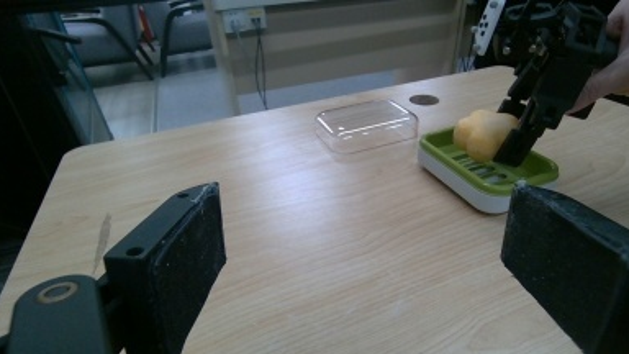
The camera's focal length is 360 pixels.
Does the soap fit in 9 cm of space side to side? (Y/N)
Y
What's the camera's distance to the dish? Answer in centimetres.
about 34.4 cm
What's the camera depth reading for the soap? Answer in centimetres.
about 34.5 cm
